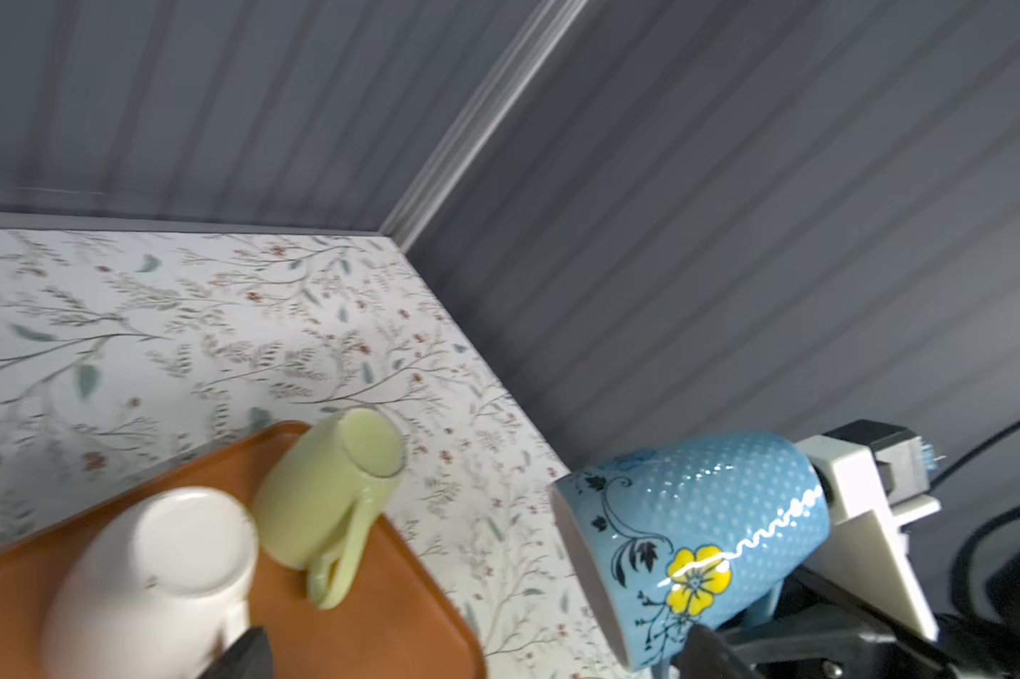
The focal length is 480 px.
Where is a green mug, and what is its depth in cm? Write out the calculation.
Location: (319, 501)
Edge pixels: (290, 567), (363, 406)
Size in pixels = sqrt((363 - 290)^2 + (567 - 406)^2) = 177 px
Actual size ≈ 12.1 cm
Depth = focal length * actual size / size in pixels = 480 * 12.1 / 177 = 32.8 cm
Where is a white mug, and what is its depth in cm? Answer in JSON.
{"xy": [147, 606], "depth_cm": 20.2}
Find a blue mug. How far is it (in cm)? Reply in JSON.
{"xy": [692, 523], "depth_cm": 18.6}
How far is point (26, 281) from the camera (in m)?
0.347
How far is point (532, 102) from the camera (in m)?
0.667
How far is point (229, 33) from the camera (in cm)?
39.4
